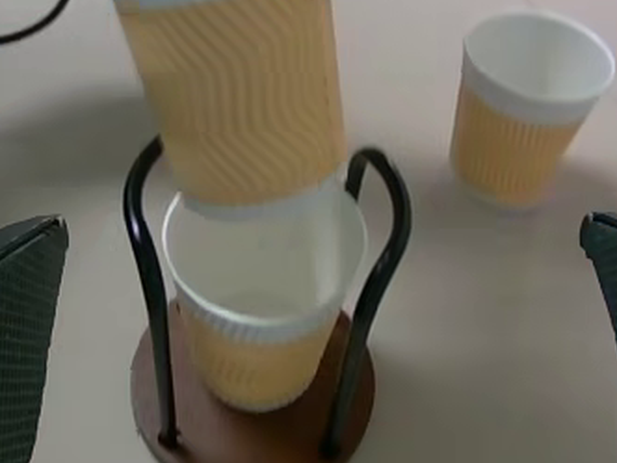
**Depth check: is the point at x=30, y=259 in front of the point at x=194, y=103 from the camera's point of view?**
Yep

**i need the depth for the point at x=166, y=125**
Roughly 21.5 cm

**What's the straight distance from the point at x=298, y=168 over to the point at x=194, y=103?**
Roughly 4.0 cm

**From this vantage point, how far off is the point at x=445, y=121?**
Roughly 44.6 cm

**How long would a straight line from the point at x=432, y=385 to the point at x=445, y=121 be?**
Roughly 17.5 cm

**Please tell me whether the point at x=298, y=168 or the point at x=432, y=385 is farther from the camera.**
The point at x=432, y=385

